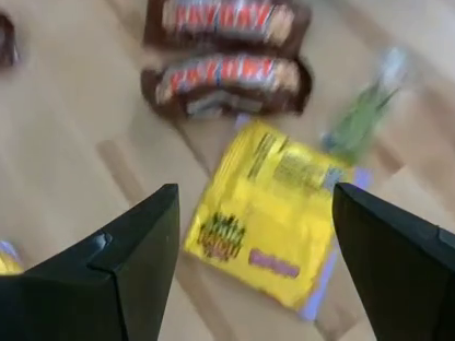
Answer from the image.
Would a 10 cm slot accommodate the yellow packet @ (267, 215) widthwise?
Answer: Yes
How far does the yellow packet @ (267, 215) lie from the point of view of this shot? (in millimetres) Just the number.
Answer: 180
